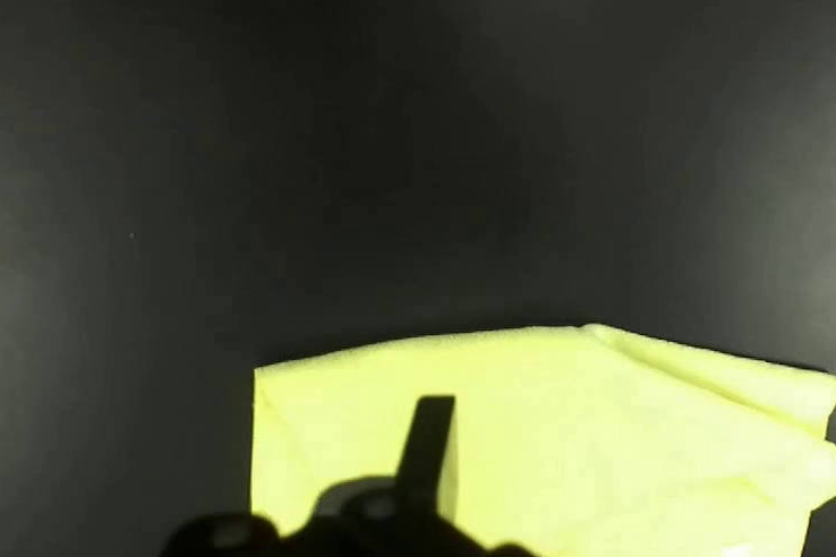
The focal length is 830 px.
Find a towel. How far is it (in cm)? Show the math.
Position in the image: (650, 465)
Edge pixels: (255, 396), (832, 497)
Size in the image = √((832 - 255)² + (497 - 396)²) = 586 px
True size ≈ 37.8 cm
Depth = focal length · true size / size in the image = 830 · 37.8 / 586 = 53.5 cm
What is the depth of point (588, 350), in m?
0.516
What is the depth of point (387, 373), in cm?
50.8
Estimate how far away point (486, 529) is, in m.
0.541
